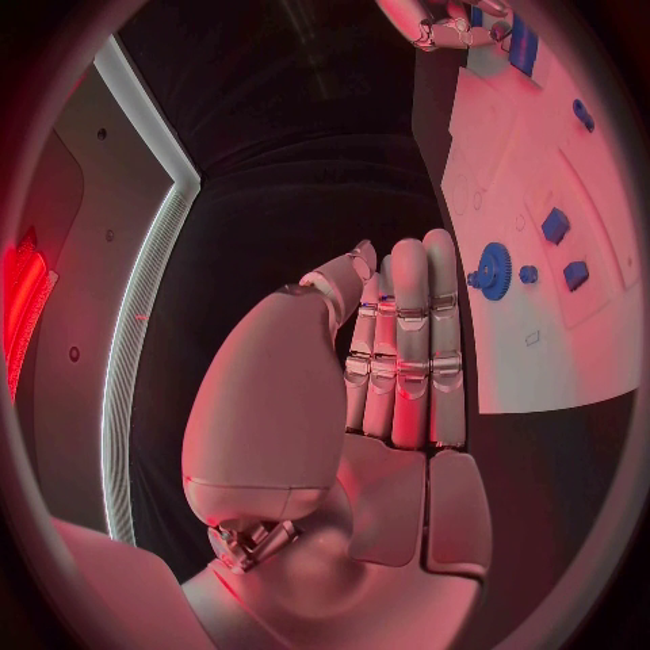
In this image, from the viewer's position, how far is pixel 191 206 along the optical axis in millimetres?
1200

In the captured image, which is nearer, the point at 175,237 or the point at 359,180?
the point at 359,180

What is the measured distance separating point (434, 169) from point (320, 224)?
19.47 inches

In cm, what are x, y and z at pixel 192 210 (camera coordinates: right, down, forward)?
(-110.4, -75.2, 115.6)

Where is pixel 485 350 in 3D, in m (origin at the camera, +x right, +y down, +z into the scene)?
(0.230, 0.029, 0.207)

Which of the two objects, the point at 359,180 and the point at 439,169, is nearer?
the point at 439,169

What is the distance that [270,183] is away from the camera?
947 millimetres

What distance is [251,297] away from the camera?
28.40 inches

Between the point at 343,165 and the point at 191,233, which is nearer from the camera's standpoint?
the point at 343,165

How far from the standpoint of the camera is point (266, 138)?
1.07 meters

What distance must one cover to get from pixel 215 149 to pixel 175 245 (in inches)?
31.18

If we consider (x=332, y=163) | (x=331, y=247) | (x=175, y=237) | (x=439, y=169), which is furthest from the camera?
(x=175, y=237)

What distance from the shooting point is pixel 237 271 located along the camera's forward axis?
0.79m

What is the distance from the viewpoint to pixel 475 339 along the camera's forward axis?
0.768ft

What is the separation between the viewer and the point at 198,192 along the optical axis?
1247 mm

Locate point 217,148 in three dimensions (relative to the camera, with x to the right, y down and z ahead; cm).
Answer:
(-97.7, -125.6, 116.4)

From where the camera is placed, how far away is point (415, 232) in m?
0.64

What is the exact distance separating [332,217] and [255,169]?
0.79 meters

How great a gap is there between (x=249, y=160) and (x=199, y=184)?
61.1 cm

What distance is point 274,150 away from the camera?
1.08m

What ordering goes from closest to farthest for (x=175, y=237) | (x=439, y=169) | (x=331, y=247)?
(x=439, y=169), (x=331, y=247), (x=175, y=237)

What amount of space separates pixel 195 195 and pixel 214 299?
115.3 cm

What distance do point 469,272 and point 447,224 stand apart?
0.416 feet
